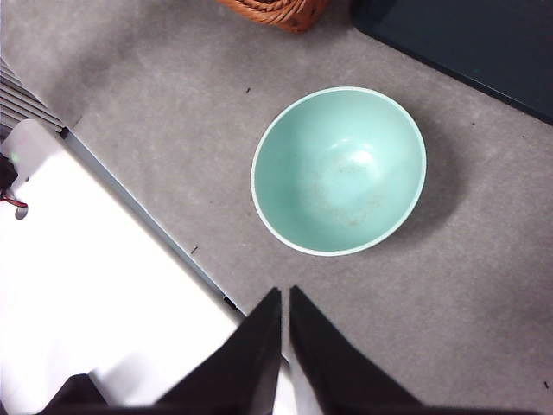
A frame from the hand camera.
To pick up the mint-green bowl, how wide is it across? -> 0.120 m
